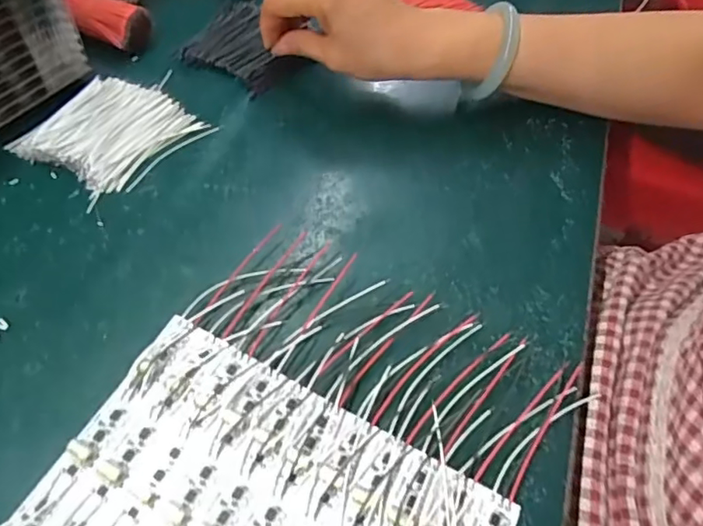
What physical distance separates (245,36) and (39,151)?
18.1 cm

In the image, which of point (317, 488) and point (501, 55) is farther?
point (501, 55)

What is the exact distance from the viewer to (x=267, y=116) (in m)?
0.42

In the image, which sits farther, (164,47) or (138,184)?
(164,47)

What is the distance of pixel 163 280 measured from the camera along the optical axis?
1.090 ft

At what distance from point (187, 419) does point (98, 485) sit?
4.6 cm

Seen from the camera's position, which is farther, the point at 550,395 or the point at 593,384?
the point at 593,384

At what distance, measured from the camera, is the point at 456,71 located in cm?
38.7

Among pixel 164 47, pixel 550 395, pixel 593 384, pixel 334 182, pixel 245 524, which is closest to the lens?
pixel 245 524

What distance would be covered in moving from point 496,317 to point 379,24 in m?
0.20

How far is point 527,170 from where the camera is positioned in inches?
15.47

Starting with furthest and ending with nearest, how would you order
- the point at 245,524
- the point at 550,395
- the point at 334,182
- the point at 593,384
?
the point at 334,182, the point at 593,384, the point at 550,395, the point at 245,524

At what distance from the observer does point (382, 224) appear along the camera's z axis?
14.26 inches

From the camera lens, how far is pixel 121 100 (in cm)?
40.6

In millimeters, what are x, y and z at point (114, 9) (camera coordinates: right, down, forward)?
(-186, -200, 432)

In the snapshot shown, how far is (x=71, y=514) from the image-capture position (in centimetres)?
26.3

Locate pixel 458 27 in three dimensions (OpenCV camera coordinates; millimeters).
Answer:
(74, -162, 379)

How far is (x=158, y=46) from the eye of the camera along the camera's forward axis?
44.8 cm

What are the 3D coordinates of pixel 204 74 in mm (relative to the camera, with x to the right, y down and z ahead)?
(-116, -149, 436)

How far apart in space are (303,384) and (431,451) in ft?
0.23

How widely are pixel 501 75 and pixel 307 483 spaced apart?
0.28m

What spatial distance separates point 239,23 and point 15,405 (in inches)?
12.86

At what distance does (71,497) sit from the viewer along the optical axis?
266 millimetres
